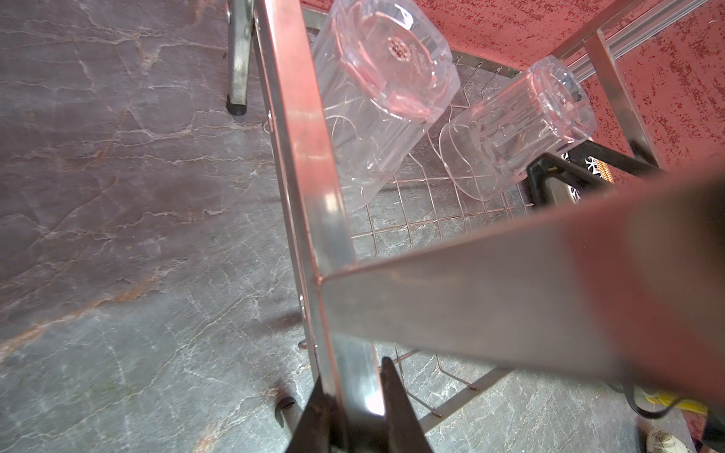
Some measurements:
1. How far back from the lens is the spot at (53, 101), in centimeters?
16.4
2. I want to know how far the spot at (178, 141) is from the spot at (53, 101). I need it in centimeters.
7.0
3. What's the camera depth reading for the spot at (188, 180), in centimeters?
19.1
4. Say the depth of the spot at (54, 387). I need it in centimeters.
13.7
